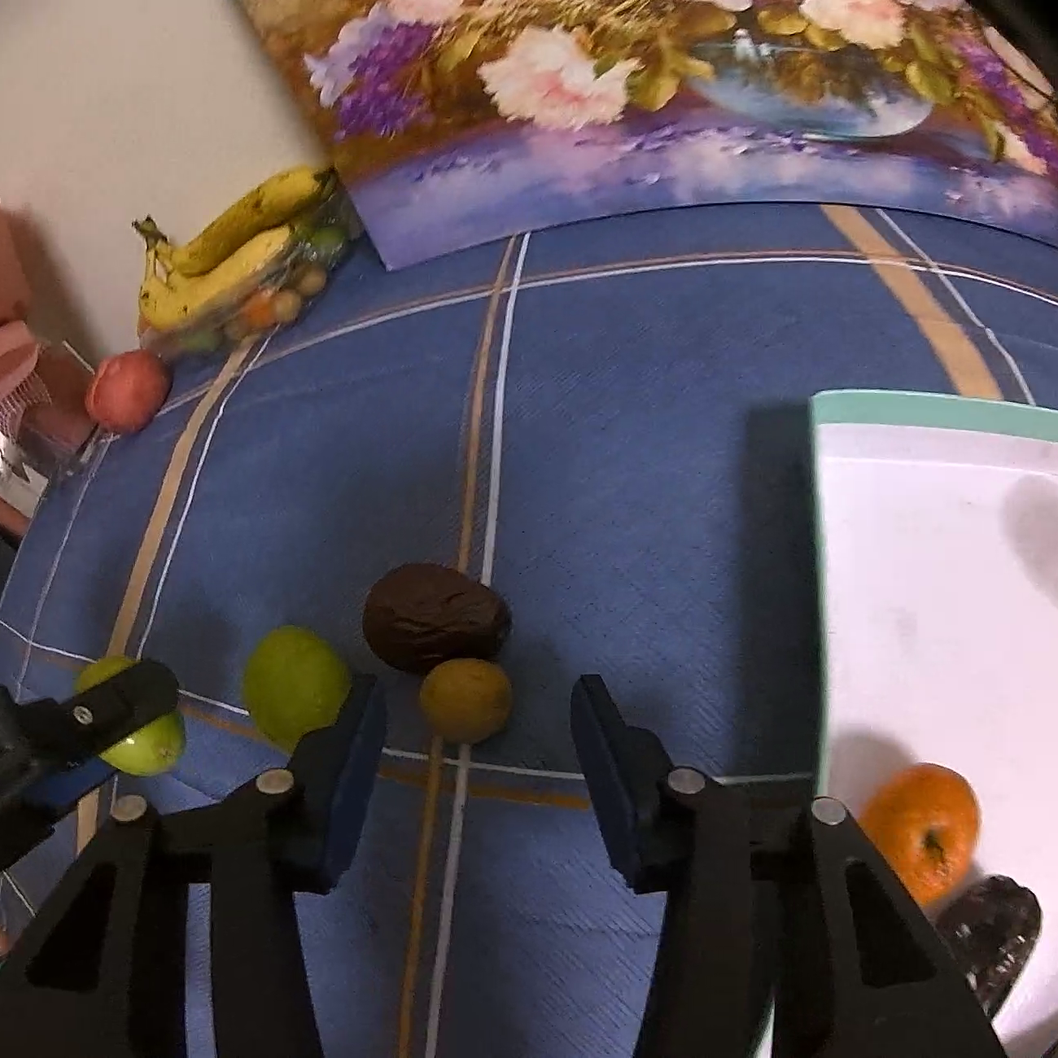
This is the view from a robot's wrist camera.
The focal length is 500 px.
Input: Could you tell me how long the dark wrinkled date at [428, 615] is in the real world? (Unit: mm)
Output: Probably 43 mm.
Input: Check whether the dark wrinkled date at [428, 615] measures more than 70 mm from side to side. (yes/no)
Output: No.
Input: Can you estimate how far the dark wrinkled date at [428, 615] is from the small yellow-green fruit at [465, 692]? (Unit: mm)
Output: 24 mm or so.
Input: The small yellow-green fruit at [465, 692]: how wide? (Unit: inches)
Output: 1.0 in or so.
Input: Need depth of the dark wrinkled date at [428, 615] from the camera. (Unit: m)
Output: That's 0.141 m.
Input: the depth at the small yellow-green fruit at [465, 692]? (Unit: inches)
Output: Depth: 5.2 in.
